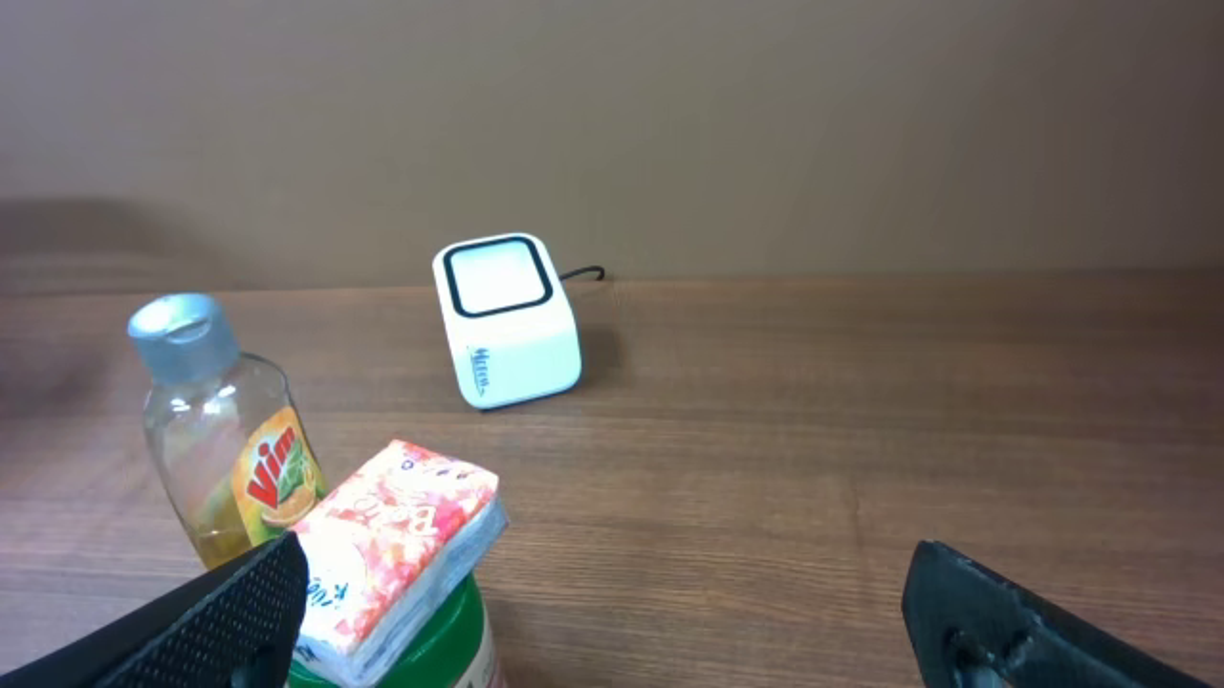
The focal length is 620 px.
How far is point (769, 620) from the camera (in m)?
0.276
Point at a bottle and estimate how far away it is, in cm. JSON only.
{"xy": [236, 465], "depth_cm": 24.2}
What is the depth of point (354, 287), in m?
0.683
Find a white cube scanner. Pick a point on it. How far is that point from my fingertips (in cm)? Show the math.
Where the fingertips would meet: pixel (604, 569), depth ≈ 9.5 cm
White cube scanner: pixel (507, 316), depth ≈ 43.2 cm
Ahead = object depth - fingertip depth = 43.2 - 9.5 = 33.7 cm
Right of the fingertips ≈ -6.8 cm
Down from the fingertips ≈ -5.3 cm
Straight-line distance = sqrt(ahead^2 + right^2 + down^2) = sqrt(33.7^2 + (-6.8)^2 + (-5.3)^2) = 34.8 cm
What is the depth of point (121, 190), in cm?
66.1
